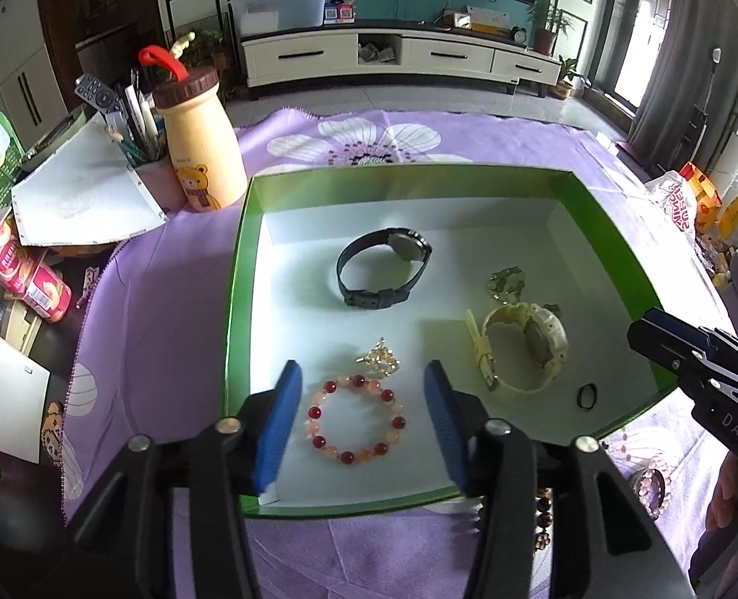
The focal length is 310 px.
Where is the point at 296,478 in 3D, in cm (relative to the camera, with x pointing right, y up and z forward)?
(-4.2, -10.7, 16.1)

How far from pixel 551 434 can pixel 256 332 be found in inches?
8.23

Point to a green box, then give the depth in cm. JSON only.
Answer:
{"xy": [242, 249], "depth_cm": 16.8}

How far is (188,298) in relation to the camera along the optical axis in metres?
0.227

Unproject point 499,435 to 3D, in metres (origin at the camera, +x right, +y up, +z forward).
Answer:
(0.034, -0.036, 0.071)

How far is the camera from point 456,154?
351 millimetres

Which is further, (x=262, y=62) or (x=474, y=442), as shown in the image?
(x=262, y=62)

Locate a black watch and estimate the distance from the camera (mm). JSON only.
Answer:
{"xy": [385, 266], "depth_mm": 247}

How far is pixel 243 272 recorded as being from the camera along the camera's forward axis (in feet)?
0.547

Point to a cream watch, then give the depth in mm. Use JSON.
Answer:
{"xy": [519, 350], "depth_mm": 209}

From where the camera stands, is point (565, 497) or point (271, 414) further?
point (271, 414)

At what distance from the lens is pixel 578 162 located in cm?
37.7

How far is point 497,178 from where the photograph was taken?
0.228 m

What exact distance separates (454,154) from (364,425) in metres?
0.327

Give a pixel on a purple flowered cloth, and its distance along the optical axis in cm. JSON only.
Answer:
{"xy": [361, 132], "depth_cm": 37.0}

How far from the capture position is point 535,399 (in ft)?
0.624

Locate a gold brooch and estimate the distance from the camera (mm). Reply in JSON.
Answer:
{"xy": [381, 359], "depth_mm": 193}

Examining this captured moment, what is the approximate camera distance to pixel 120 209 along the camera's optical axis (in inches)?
8.43

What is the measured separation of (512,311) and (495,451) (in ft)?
0.509

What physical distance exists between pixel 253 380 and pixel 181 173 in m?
0.219

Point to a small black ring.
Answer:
(586, 396)

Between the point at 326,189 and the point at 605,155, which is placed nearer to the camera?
the point at 326,189

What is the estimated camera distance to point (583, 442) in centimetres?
6.4
